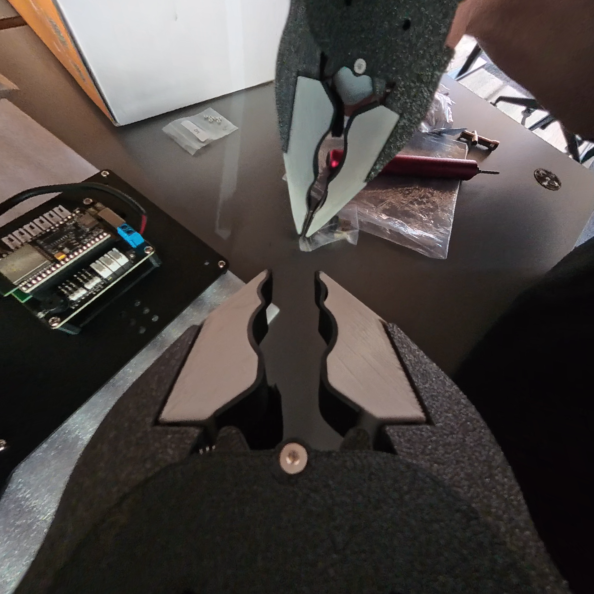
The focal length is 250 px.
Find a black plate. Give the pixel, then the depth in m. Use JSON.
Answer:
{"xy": [180, 257], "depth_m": 0.180}

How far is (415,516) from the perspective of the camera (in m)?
0.04

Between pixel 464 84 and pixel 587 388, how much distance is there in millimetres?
2552

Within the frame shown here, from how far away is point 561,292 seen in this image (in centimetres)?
18.4

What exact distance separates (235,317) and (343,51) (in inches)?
5.82

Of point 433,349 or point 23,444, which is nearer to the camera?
point 23,444

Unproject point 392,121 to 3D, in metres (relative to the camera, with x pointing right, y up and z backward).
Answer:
(0.057, 0.105, -0.149)

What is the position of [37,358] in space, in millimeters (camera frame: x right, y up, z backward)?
(-149, -35, -143)

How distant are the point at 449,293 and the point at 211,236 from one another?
8.28 inches

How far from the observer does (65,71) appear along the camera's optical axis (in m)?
0.25

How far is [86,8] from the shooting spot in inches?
6.64

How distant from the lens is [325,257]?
214mm

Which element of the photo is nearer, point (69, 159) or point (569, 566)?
point (569, 566)

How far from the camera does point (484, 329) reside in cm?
21.1

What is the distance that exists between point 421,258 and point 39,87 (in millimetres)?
396

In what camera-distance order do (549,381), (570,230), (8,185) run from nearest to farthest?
1. (549,381)
2. (8,185)
3. (570,230)

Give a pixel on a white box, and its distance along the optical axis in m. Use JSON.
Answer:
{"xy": [167, 48], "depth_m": 0.212}

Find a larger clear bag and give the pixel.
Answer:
[408,205]

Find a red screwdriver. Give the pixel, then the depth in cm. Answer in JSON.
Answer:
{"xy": [424, 167], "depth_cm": 25.8}

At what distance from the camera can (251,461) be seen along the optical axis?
51 millimetres

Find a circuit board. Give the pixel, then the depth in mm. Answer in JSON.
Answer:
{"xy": [74, 244], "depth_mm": 140}

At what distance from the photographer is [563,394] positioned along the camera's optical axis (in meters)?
0.14
